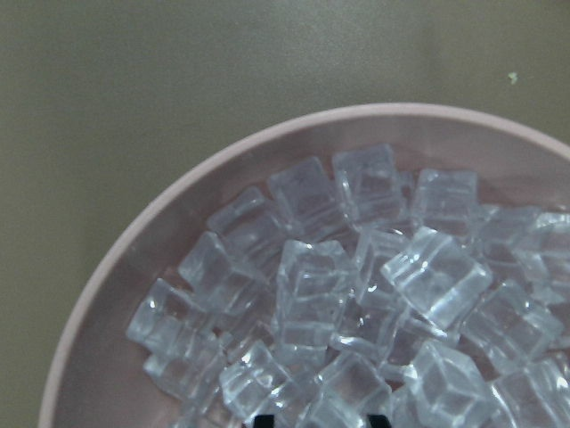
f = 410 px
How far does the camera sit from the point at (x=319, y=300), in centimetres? 15.8
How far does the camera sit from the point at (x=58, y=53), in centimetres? 21.6
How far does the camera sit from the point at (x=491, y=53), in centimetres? 21.9
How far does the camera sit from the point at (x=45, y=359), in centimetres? 20.7
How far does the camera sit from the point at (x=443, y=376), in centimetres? 14.6
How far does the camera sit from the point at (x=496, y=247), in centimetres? 14.4
